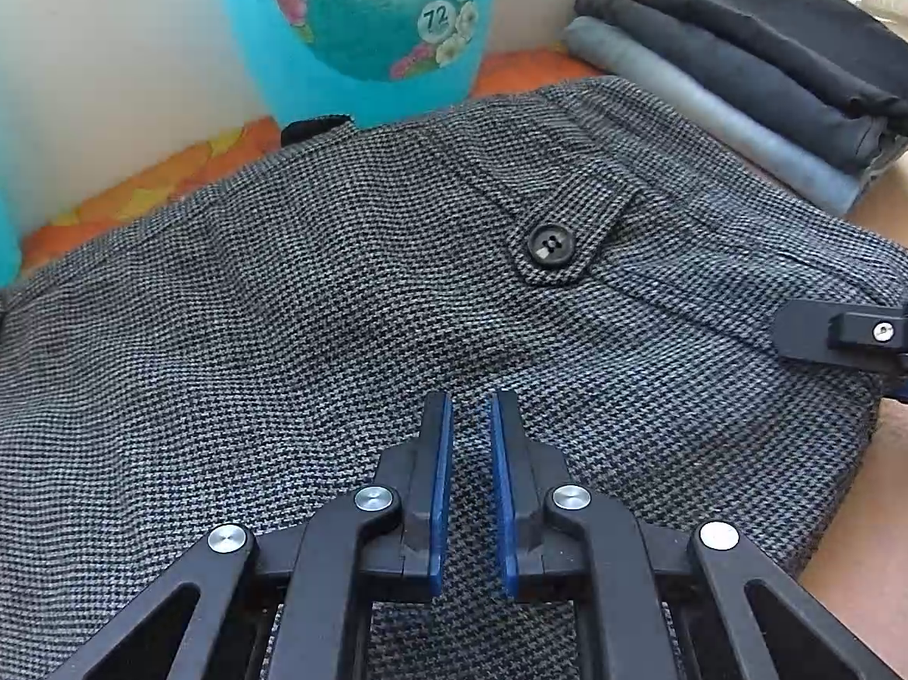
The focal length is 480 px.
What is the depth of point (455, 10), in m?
0.245
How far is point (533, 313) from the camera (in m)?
0.155
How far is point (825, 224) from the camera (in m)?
0.156
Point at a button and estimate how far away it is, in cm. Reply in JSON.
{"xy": [551, 248], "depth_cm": 16.8}
